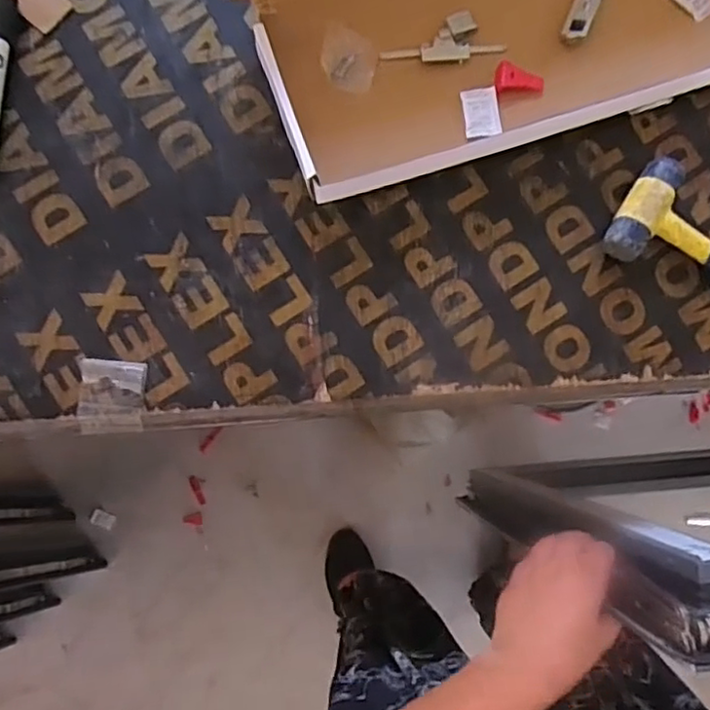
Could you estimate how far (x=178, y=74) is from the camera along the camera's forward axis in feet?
1.59

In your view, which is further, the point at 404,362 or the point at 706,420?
the point at 706,420

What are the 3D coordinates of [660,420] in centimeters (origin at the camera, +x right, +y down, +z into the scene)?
(65.6, 14.0, 134.4)

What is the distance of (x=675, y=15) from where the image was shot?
0.51 metres

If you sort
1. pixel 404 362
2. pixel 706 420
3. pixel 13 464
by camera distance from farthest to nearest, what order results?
pixel 706 420 > pixel 13 464 > pixel 404 362

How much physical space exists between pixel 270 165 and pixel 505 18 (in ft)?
0.70

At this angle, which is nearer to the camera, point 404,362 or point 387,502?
point 404,362

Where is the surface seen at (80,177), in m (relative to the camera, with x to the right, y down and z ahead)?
(-0.199, -0.128, 0.470)

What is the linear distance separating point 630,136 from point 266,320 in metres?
0.32

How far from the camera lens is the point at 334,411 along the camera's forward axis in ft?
1.55

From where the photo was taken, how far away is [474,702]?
385mm

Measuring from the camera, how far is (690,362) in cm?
48.5

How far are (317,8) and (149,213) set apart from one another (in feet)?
0.65

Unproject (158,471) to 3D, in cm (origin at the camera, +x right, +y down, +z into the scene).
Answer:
(-38.0, 22.7, 122.3)

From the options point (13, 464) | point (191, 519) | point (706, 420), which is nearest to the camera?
point (13, 464)

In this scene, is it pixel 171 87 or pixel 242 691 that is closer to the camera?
pixel 171 87

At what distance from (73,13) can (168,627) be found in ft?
3.44

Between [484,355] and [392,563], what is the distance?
85.1 cm

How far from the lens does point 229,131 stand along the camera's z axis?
1.587 feet

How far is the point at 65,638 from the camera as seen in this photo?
120.3 cm

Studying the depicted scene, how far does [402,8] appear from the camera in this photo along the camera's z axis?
0.49m

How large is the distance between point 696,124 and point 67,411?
526 mm

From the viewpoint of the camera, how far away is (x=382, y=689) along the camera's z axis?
50.4 centimetres
